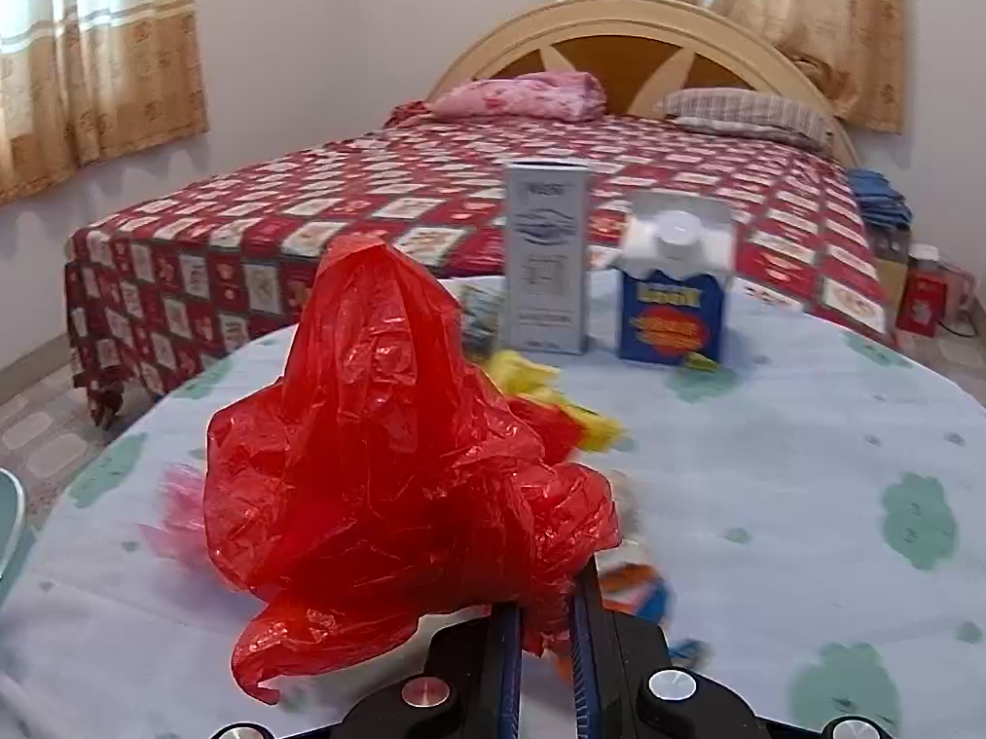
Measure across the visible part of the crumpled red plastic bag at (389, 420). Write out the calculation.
Actual span: about 6.0 cm
Edge pixels: (354, 239), (428, 615)
Span in the image = sqrt((428 - 354)^2 + (615 - 239)^2) = 383 px
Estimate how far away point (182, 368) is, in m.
1.060
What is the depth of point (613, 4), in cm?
208.5
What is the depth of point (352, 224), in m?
0.766
